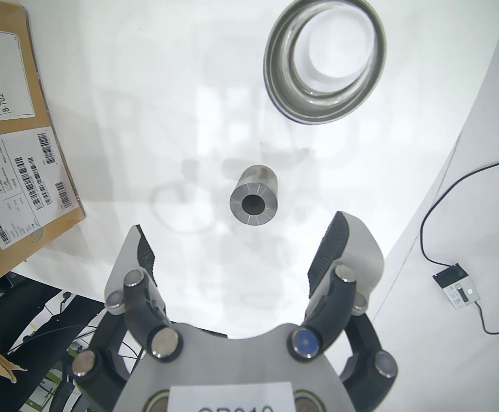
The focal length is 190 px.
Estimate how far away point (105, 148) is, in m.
0.203
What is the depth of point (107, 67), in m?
0.161
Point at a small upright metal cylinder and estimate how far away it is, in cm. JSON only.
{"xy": [252, 200], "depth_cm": 15.6}
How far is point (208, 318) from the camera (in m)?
0.340
